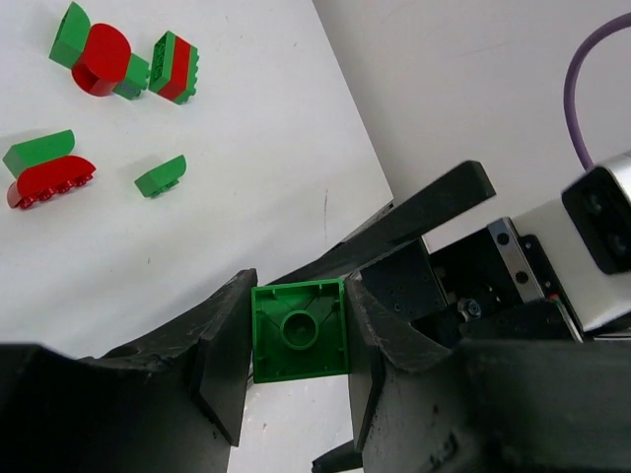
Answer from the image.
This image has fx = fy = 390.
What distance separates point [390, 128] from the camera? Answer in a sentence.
Point [390, 128] has a depth from the camera of 31.6 in.

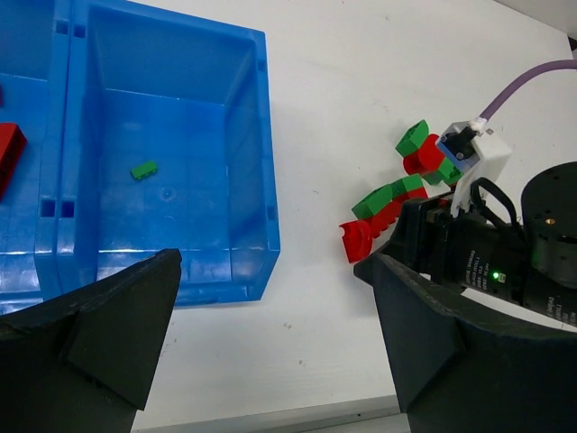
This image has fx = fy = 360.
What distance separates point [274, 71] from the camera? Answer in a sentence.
Point [274, 71] has a depth from the camera of 17.8 in.

